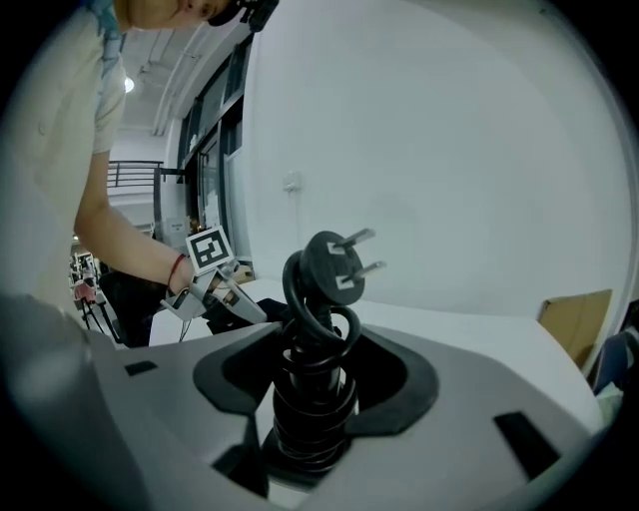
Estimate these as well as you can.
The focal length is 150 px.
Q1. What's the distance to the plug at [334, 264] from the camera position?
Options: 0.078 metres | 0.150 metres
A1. 0.078 metres

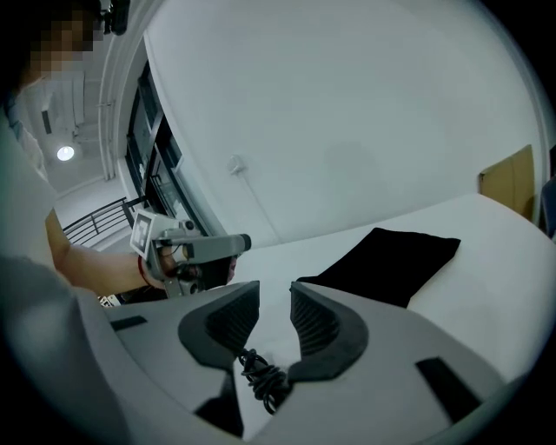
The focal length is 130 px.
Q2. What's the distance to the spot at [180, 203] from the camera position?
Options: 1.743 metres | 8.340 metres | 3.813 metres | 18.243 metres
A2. 1.743 metres

